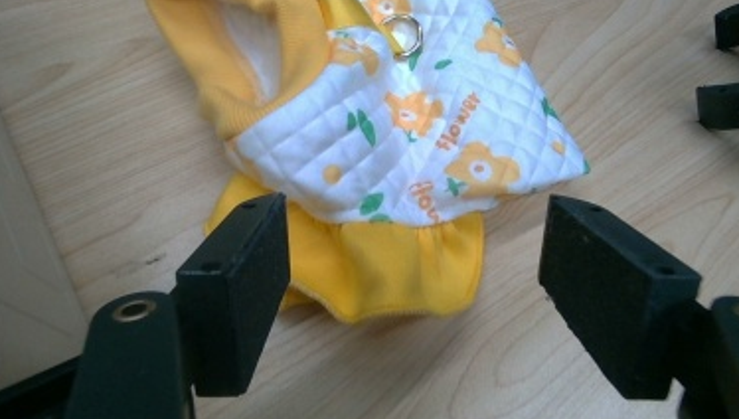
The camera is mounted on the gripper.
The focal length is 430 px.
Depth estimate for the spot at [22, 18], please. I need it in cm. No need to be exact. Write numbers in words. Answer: Twenty-one centimetres.
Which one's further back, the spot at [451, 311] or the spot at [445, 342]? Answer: The spot at [445, 342].
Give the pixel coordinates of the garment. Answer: [402, 111]
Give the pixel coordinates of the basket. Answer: Not in view.
